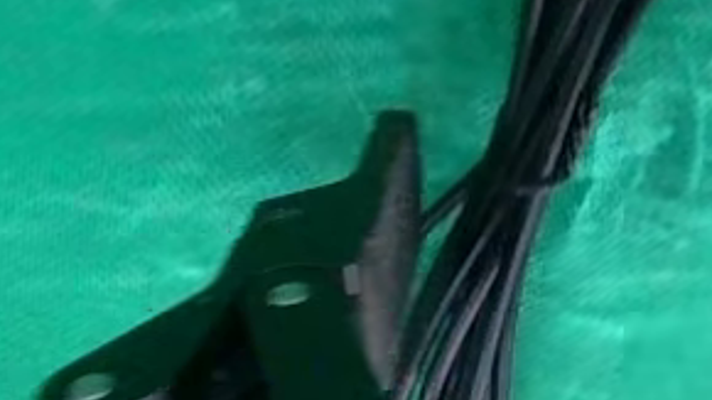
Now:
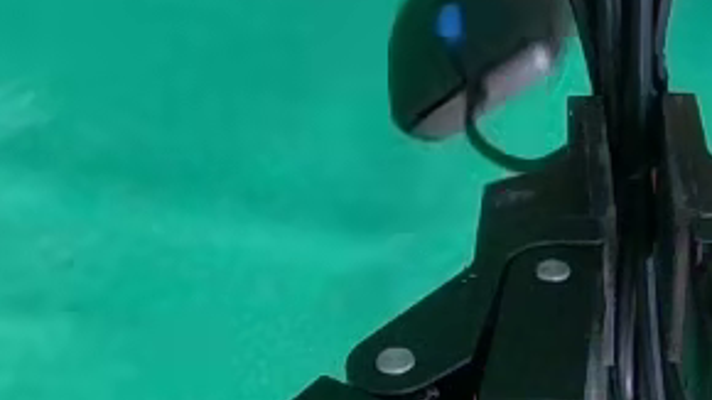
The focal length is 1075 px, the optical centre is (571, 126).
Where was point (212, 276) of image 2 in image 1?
out of view
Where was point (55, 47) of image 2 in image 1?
out of view
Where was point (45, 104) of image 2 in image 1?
out of view
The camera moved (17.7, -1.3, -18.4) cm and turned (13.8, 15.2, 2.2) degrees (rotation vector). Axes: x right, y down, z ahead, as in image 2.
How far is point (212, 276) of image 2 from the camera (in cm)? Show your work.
In image 1: out of view, so can't triangulate
Depth ≈ 38.9 cm
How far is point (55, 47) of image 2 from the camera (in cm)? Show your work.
In image 1: out of view, so can't triangulate
Depth ≈ 36.2 cm
